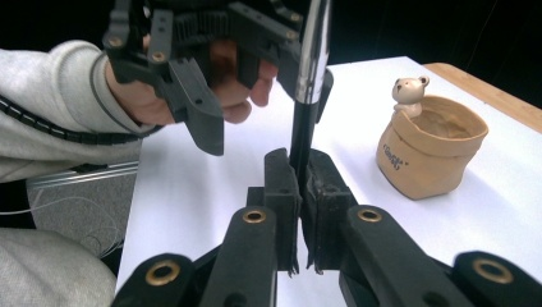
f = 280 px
**Question:** Find the distance between the spot at pixel (477,92) and the camera. Report lengths in millimetres. Tell me briefly.
**Answer:** The depth of the spot at pixel (477,92) is 479 millimetres.

**Question:** What depth does the camera see the tan pot at, in millimetres? Tell me briefly. (Use "skip" if it's out of view.)
**Answer:** The distance from the camera to the tan pot is 235 millimetres.

